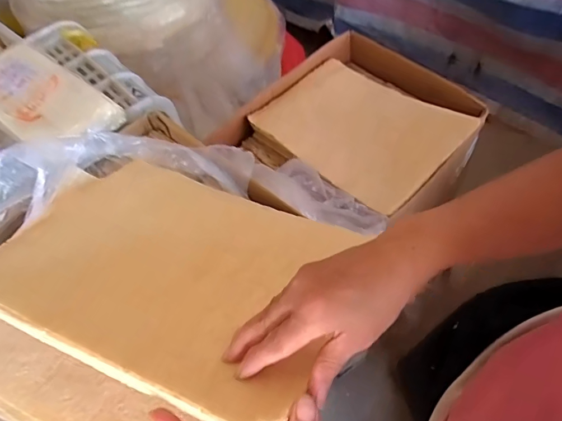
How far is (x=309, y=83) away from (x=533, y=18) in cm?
133.9

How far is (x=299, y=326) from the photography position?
0.905 ft

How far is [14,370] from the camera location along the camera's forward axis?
463 mm

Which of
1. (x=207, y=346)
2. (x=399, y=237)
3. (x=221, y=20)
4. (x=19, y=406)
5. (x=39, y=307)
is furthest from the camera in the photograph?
(x=221, y=20)

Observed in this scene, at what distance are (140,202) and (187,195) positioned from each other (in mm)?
63

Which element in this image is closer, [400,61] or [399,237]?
[399,237]

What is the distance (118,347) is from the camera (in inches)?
13.55

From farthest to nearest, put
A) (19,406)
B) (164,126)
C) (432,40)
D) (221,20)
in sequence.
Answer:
(432,40)
(221,20)
(164,126)
(19,406)

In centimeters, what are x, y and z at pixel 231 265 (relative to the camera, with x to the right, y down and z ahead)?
(-5.4, 6.1, 46.3)

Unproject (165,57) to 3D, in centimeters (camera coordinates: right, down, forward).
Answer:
(-34.5, -45.6, 132.8)

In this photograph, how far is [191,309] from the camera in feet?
1.296

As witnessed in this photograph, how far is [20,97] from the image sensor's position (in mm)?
702

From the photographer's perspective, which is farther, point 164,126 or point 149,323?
point 164,126

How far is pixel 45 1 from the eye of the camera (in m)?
1.180

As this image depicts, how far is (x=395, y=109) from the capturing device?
38.86 inches

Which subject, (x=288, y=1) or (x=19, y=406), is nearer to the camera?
(x=19, y=406)

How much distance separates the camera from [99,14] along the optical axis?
122.2 centimetres

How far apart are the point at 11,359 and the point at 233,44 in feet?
4.500

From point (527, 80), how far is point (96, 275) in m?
2.081

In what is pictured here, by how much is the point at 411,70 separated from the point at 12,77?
860mm

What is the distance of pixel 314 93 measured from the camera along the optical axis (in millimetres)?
1042

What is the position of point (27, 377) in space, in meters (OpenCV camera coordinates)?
(-0.273, 0.180, 0.456)

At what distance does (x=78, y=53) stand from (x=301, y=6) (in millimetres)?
1999
